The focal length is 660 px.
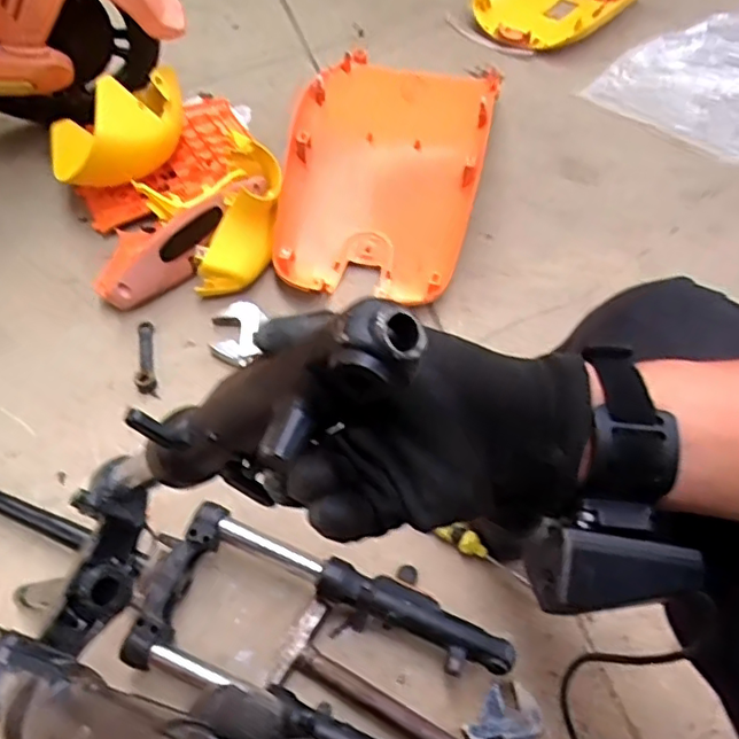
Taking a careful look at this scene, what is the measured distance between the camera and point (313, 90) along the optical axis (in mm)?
1103

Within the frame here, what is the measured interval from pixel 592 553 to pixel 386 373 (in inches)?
4.85

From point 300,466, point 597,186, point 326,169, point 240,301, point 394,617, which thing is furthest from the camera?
point 597,186

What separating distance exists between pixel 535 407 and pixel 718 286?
959 millimetres

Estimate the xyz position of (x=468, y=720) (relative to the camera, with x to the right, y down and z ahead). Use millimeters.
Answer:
(100, 353, 673)

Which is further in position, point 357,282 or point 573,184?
point 573,184

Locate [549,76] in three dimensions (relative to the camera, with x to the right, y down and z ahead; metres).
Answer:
(0.388, -0.633, 1.421)

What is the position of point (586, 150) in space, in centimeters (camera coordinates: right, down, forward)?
(41.1, -41.3, 124.7)

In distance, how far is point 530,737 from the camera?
650 mm

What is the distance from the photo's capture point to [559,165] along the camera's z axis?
122.8 centimetres

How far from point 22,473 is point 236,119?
30.83 inches

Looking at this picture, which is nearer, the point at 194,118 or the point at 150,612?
the point at 150,612

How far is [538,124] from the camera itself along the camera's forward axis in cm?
131.0

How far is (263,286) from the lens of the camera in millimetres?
994

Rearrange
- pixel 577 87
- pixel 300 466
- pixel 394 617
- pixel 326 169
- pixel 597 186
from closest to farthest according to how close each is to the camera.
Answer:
1. pixel 300 466
2. pixel 394 617
3. pixel 326 169
4. pixel 597 186
5. pixel 577 87

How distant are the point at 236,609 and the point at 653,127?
115.3 centimetres

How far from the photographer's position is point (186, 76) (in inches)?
54.40

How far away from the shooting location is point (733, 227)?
109.9cm

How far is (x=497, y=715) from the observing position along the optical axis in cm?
67.0

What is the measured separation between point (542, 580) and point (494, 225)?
0.915 meters

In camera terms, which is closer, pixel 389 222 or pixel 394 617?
pixel 394 617

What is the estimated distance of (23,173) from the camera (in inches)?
48.67

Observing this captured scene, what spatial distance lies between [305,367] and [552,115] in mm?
1267
